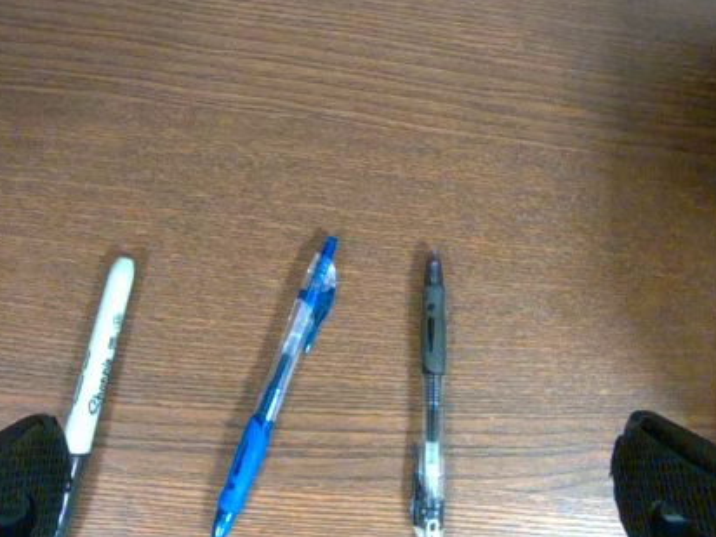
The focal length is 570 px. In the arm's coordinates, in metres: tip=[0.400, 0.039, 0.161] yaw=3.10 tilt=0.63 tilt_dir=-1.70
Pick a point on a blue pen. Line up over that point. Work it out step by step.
Blue pen: pixel (311, 306)
Where the gripper would land: (323, 378)
Gap right in the picture ≈ -0.006 m
Gap up in the picture ≈ 0.033 m
Picture right, in the arm's axes = (cos(yaw), sin(yaw)) = (cos(3.10), sin(3.10)) = (-0.999, 0.042)
Picture up, in the arm's axes = (-sin(yaw), cos(yaw)) = (-0.042, -0.999)
Move = gap right * picture right + gap up * picture up = -0.006 * (-0.999, 0.042) + 0.033 * (-0.042, -0.999) = (0.005, -0.033) m
Target = tip + move = (0.400, 0.039) + (0.005, -0.033) = (0.405, 0.006) m
Distance to move = sqrt(0.005^2 + (-0.033)^2) = 0.033 m
Already lined up (within 0.02 m)? 0.033 >= 0.02, so no
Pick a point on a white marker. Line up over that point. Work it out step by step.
White marker: pixel (80, 426)
Where the gripper would land: (323, 378)
Gap right in the picture ≈ -0.104 m
Gap up in the picture ≈ -0.020 m
Picture right, in the arm's axes = (cos(yaw), sin(yaw)) = (cos(3.10), sin(3.10)) = (-0.999, 0.042)
Picture up, in the arm's axes = (-sin(yaw), cos(yaw)) = (-0.042, -0.999)
Move = gap right * picture right + gap up * picture up = -0.104 * (-0.999, 0.042) + (-0.020) * (-0.042, -0.999) = (0.105, 0.016) m
Target = tip + move = (0.400, 0.039) + (0.105, 0.016) = (0.505, 0.055) m
Distance to move = sqrt(0.105^2 + 0.016^2) = 0.106 m
Already lined up (within 0.02 m)? 0.106 >= 0.02, so no
